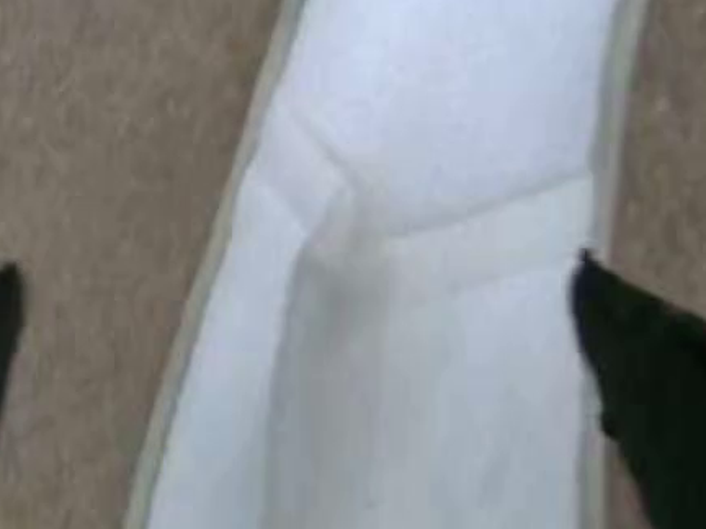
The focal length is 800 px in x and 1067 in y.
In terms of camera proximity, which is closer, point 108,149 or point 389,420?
point 389,420

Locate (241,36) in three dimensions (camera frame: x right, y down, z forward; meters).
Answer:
(-0.034, -0.050, 0.235)

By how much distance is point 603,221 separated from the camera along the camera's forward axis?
213 millimetres

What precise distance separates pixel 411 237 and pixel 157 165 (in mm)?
77

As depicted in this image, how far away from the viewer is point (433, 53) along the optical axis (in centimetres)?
21.3

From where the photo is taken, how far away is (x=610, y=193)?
0.216 meters

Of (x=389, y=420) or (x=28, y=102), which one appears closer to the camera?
(x=389, y=420)

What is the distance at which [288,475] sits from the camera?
192 mm

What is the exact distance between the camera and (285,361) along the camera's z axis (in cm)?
19.8

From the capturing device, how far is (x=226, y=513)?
190 mm

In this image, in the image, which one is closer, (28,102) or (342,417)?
(342,417)

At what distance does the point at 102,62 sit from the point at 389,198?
3.82 inches

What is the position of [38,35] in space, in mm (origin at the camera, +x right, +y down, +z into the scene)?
(-99, -55, 243)

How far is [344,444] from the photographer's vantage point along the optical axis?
0.194 meters

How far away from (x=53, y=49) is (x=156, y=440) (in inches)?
4.00

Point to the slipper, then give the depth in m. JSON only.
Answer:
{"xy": [411, 348], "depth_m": 0.200}

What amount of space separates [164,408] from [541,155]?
0.109 metres

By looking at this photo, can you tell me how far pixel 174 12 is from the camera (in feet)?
0.785
